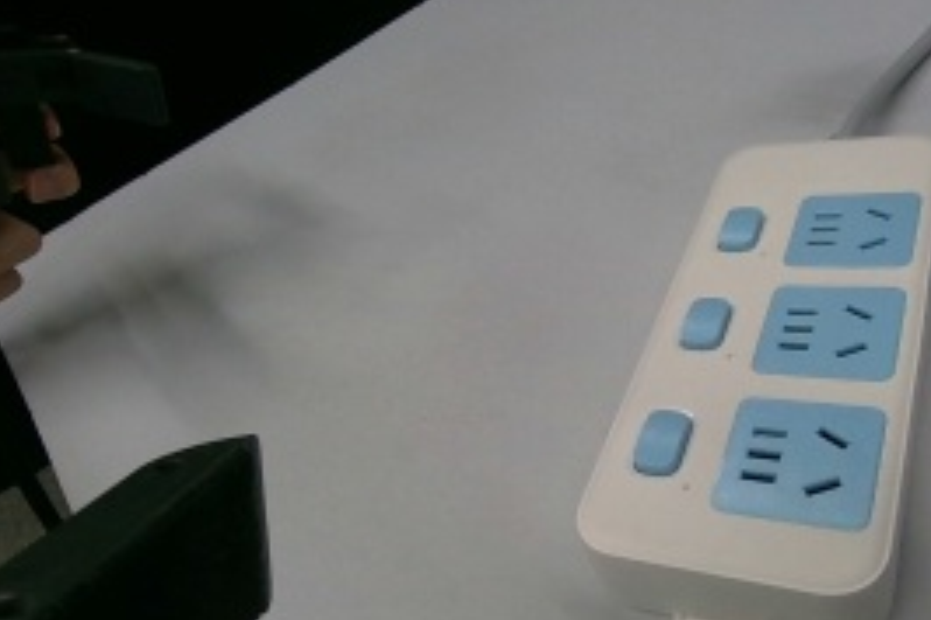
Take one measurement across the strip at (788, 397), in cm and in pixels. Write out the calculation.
Real size ~ 7.0 cm
Opposite edges: (631, 378), (912, 413)
Apparent size = sqrt((912 - 631)**2 + (413 - 378)**2) = 283 px
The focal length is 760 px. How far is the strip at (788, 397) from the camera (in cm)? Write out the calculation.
Distance = focal length * real size / apparent size = 760 * 7.0 / 283 = 18.8 cm
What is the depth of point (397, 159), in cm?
42.2
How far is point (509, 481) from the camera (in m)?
0.236
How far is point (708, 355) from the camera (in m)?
0.204
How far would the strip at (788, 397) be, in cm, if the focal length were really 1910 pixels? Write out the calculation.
Distance = focal length * real size / apparent size = 1910 * 7.0 / 283 = 47.2 cm
